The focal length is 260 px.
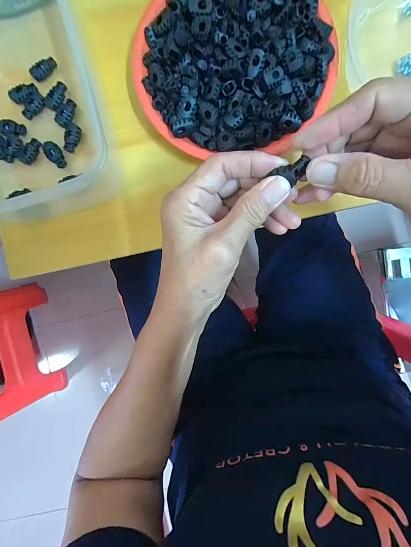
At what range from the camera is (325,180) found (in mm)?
161

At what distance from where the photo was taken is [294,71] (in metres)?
0.241

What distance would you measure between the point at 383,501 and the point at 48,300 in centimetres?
92.2

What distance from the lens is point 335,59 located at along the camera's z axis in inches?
9.93

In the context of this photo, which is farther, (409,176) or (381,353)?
(381,353)

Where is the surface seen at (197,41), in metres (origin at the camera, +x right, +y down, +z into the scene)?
(-0.008, -0.216, 0.243)

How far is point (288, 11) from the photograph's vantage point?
9.78 inches

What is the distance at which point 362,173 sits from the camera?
14.6cm

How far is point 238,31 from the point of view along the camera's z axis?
24.9 cm

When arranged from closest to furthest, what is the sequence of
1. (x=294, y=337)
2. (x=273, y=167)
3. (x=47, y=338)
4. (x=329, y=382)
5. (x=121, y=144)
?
(x=273, y=167) < (x=121, y=144) < (x=329, y=382) < (x=294, y=337) < (x=47, y=338)

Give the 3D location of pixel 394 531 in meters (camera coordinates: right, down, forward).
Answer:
(0.117, 0.160, 0.162)

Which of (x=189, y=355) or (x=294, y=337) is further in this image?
(x=294, y=337)

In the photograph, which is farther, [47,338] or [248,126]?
[47,338]

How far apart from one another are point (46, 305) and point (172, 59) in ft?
2.685

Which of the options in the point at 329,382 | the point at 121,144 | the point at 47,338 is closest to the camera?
the point at 121,144

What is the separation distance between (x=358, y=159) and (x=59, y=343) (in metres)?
0.972

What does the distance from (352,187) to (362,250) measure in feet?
1.849

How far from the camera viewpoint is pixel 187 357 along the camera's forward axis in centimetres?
23.2

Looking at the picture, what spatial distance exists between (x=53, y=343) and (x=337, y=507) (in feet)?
2.952

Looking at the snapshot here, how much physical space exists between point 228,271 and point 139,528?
21.6 cm

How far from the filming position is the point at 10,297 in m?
0.736

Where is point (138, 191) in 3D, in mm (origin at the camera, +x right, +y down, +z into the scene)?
(-73, -89, 284)

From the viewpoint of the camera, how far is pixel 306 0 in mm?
247
